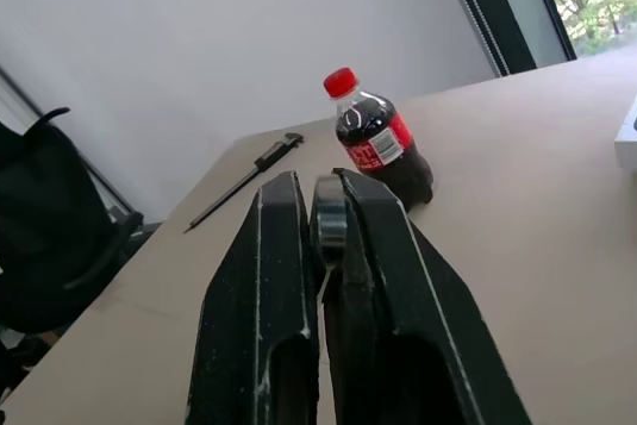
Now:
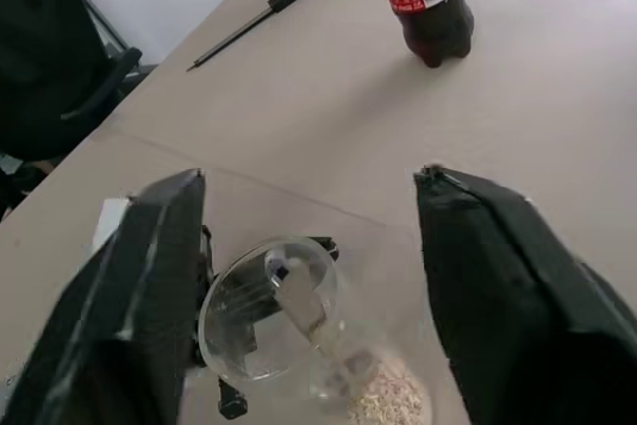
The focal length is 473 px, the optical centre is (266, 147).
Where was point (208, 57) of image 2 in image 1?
[203, 219]
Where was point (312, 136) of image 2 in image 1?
hidden
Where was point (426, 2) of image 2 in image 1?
[383, 161]
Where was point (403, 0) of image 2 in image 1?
[362, 160]
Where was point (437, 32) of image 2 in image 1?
[400, 183]
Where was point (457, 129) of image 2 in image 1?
hidden
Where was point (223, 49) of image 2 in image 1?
[216, 209]
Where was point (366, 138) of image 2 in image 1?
hidden
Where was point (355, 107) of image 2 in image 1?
hidden
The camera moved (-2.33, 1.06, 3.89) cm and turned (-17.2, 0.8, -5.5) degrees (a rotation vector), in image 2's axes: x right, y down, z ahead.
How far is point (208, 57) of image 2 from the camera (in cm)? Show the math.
In image 1: (203, 219)
Lens distortion: small
With the camera's turn undone = (203, 219) rotated by (17.2, -0.8, 5.5) degrees = (196, 69)
Shift in x = 196 - 208 = -12 px
Pixels from centre = 196 - 266 = -70 px
Depth = (focal length · move right - pixels from centre · move ahead) / shift = (473 · (-2.33) - (-70) · 3.89) / (-12) = (-1102.09 - (-272.3)) / (-12) = -829.79 / (-12) = 69.1 cm
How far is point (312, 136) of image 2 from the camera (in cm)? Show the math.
In image 1: hidden, so can't triangulate
Estimated depth ≈ 44.2 cm
